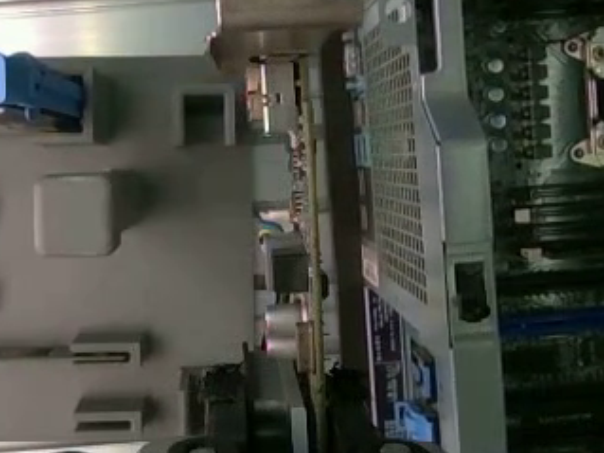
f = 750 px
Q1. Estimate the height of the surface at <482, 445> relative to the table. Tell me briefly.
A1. Measured up from the table, the surface at <482, 445> is at 156 millimetres.

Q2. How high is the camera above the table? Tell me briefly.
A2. The lens's height over the table is 401 millimetres.

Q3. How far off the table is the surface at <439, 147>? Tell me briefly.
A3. Relative to the table, the height of the surface at <439, 147> is 158 millimetres.

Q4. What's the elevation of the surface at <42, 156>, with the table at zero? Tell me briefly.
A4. The surface at <42, 156> is 0 millimetres above the table.

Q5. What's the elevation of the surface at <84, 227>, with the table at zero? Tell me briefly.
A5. Measured up from the table, the surface at <84, 227> is at 139 millimetres.

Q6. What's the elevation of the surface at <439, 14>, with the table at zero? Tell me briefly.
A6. The surface at <439, 14> is 142 millimetres above the table.

